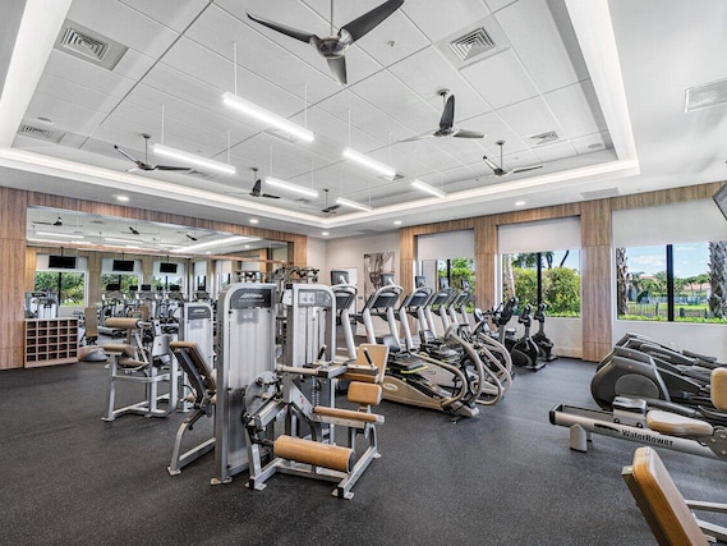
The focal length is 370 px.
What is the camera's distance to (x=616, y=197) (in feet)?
24.7

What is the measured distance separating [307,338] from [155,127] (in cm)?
393

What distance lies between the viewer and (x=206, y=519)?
7.70ft

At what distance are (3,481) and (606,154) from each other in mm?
8257

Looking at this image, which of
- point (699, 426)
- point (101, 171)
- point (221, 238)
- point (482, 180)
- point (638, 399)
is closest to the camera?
point (699, 426)

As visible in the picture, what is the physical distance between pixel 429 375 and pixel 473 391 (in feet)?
2.77

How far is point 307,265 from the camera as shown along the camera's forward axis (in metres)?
12.2

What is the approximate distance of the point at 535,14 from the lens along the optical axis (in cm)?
317

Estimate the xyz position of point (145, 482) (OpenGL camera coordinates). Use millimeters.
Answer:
(-1671, -1600, -2774)

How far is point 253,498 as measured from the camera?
2.60 m

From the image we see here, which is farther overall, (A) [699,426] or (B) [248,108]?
(B) [248,108]

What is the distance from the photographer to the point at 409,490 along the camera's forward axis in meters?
2.74

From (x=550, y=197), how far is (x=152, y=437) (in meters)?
7.68

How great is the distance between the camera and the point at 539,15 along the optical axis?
3.19 metres

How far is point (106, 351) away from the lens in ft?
13.5

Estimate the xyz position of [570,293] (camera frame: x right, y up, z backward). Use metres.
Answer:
(4.54, -0.45, -8.37)

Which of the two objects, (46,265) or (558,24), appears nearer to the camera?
(558,24)

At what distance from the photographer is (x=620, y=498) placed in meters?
2.71

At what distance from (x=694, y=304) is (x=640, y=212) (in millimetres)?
1911

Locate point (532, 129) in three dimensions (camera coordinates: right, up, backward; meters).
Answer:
(2.34, 2.00, -5.28)

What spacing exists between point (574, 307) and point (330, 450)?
7.56 metres

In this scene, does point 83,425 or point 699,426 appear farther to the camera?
point 83,425

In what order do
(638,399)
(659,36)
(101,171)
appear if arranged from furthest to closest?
(101,171), (638,399), (659,36)
